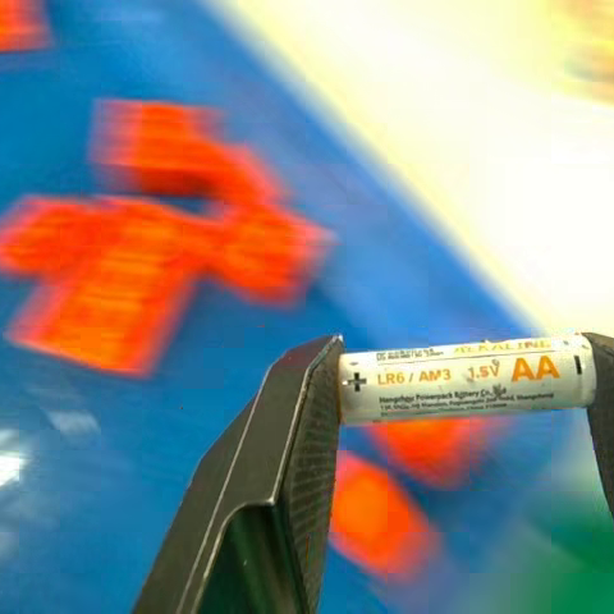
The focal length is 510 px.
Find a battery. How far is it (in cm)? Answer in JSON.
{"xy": [467, 377], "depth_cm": 9.2}
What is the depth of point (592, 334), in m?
0.095
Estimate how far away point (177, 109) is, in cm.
22.4
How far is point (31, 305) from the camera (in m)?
0.173
